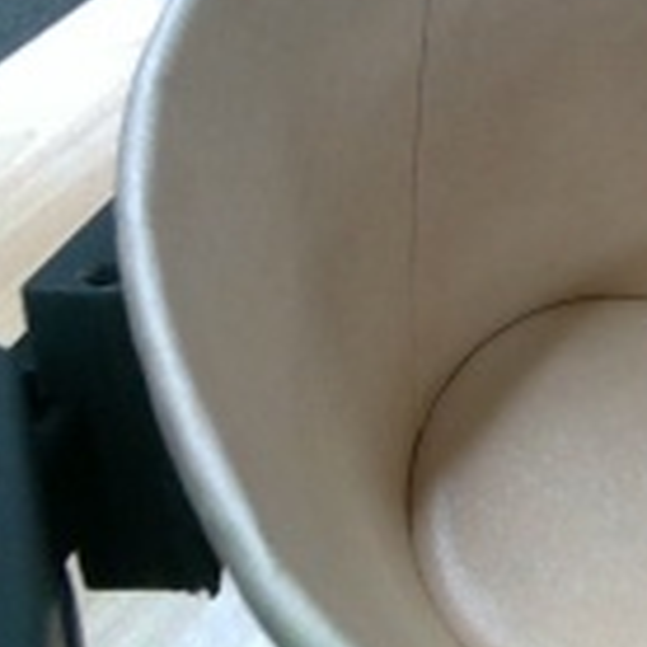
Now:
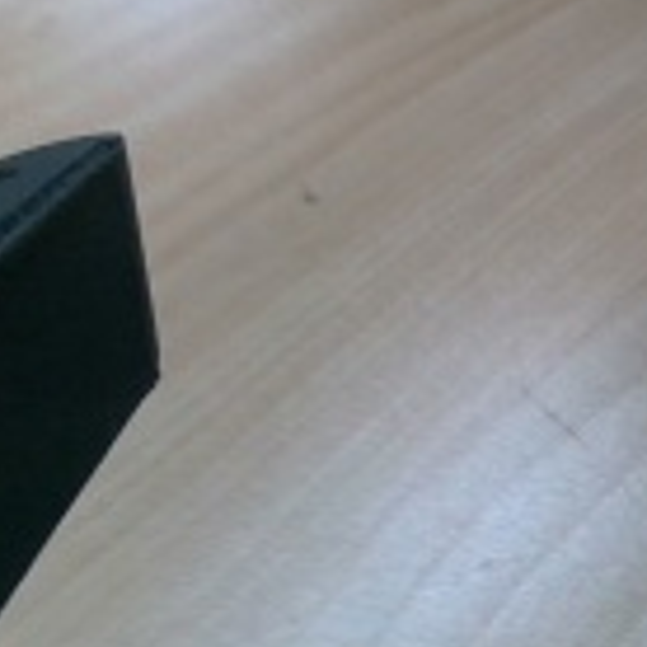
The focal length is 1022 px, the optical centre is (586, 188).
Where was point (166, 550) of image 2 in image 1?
out of view
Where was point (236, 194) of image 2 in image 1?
out of view
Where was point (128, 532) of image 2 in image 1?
out of view
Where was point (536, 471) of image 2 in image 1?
out of view
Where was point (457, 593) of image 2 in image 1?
out of view
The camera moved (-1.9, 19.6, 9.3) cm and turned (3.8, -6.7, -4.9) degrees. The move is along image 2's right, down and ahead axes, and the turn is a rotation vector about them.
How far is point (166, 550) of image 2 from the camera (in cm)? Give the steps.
In image 1: out of view, so can't triangulate
Depth ~ 18.3 cm
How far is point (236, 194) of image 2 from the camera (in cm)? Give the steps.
In image 1: out of view, so can't triangulate
Depth ~ 22.8 cm
